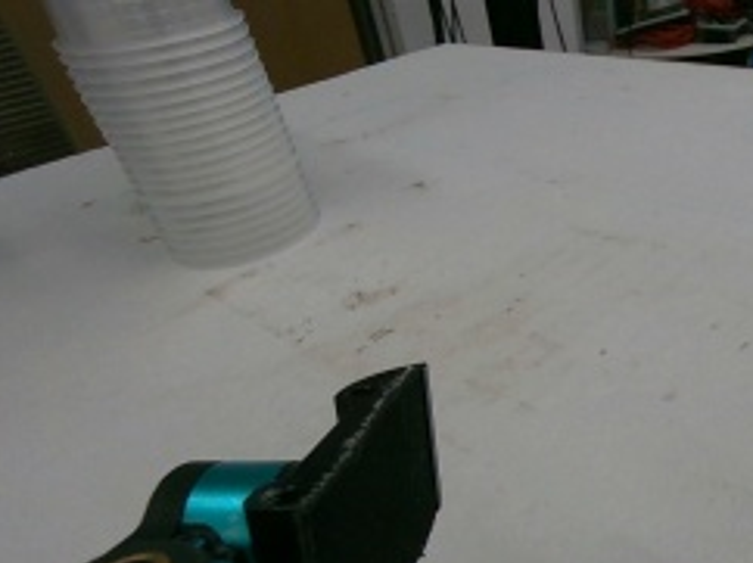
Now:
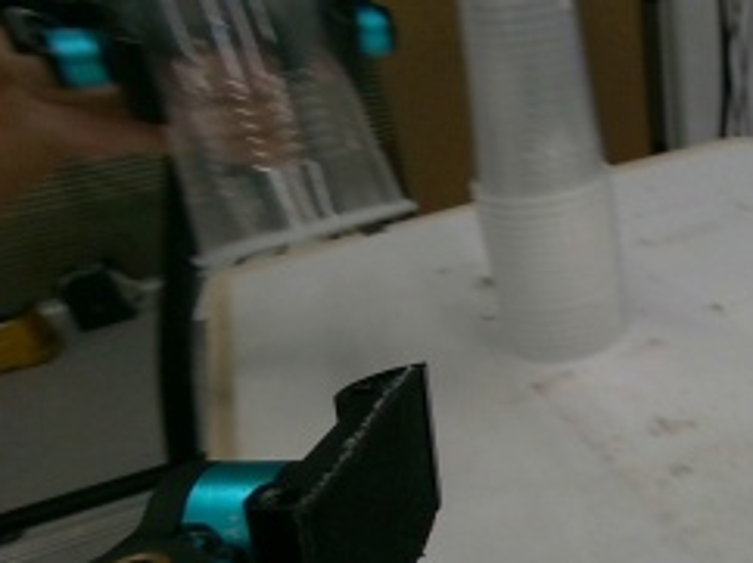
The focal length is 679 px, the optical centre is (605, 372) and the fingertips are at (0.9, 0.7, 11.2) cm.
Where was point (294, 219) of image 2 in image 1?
out of view
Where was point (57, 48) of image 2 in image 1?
out of view
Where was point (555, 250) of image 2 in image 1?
[193, 121]
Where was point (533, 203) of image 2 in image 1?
[141, 50]
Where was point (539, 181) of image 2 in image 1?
[146, 24]
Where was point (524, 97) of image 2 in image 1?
out of view
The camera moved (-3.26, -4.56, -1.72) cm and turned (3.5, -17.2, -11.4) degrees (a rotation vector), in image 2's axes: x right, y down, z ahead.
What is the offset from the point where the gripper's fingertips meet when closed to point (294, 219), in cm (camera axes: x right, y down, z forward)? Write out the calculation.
Match in image 1: out of view, so can't triangulate
Depth: about 19.6 cm
Right of the camera = (x - centre x) * depth / focal length = (294 - 605) * 19.6 / 679 = -9.0 cm
Down from the camera = (y - centre y) * depth / focal length = (219 - 372) * 19.6 / 679 = -4.4 cm
From the fingertips = (right, down, depth) - fingertips = (-9.0, -4.4, 19.6) - (0.9, 0.7, 11.2) = (-9.9, -5.1, 8.4) cm
Between the fingers? no
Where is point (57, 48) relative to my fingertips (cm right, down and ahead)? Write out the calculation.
Match in image 1: out of view, so can't triangulate
Depth: about 18.5 cm
Right of the camera: about -15.1 cm
Down from the camera: about -8.9 cm
From the fingertips = (right, down, depth) - fingertips = (-15.1, -8.9, 18.5) - (0.9, 0.7, 11.2) = (-16.0, -9.6, 7.3) cm
Between the fingers? no
